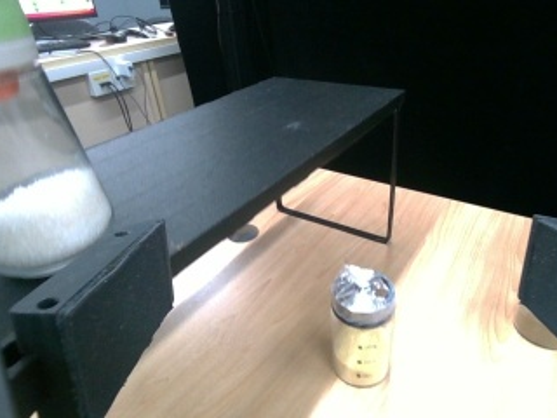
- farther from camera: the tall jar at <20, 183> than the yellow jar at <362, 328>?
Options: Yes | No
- No
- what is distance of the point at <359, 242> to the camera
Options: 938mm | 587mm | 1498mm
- 587mm
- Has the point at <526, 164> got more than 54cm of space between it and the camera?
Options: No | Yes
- Yes
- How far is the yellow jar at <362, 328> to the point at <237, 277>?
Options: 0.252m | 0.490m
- 0.252m
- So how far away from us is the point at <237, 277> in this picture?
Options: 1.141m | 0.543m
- 0.543m
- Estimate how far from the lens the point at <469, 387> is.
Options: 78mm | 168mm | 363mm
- 363mm
